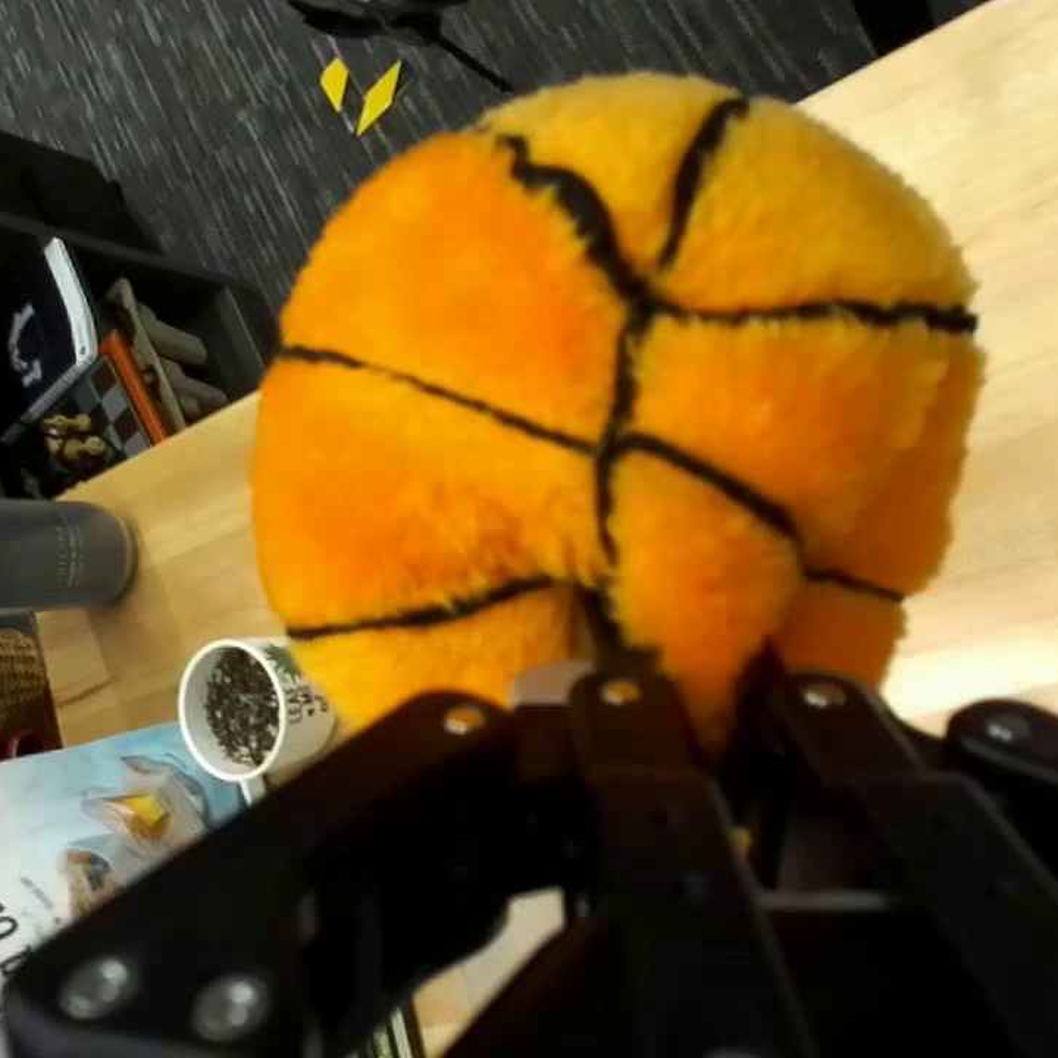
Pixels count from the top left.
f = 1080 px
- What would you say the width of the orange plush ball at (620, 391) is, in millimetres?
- Approx. 98 millimetres
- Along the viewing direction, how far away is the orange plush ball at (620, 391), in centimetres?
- Approx. 13.5 centimetres
